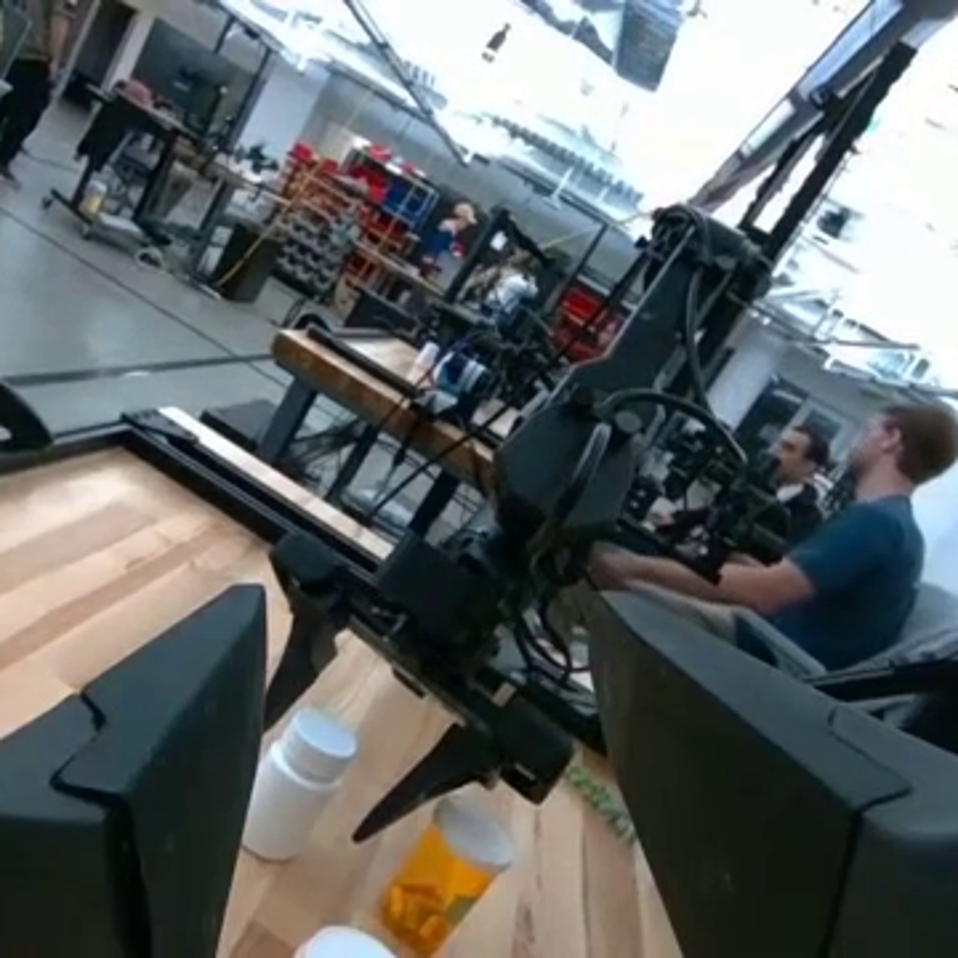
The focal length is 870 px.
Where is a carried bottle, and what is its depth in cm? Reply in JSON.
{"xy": [312, 754], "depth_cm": 42.5}
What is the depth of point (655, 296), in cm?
55.2
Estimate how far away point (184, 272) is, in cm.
552.6
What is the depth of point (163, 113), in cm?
518.4
